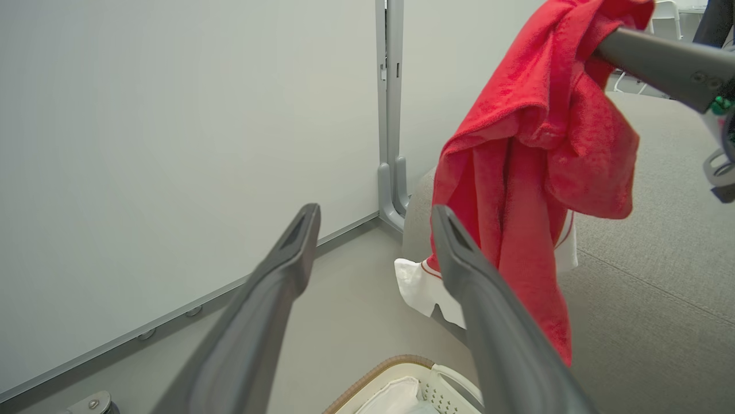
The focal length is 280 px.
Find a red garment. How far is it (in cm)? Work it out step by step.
Position in the image: (537, 160)
Opposite edges: (462, 124), (630, 191)
Span in pixels = √((630 − 462)² + (191 − 124)²) = 181 px
True span ≈ 9.1 cm
Depth = focal length × true span ÷ span in pixels = 280 × 9.1 ÷ 181 = 14.1 cm
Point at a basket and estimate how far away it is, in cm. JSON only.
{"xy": [450, 391], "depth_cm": 39.7}
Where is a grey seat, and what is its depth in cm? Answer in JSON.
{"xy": [649, 286], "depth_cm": 31.5}
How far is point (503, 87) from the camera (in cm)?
14.0
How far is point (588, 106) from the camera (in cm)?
13.0
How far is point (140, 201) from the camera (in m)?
0.474
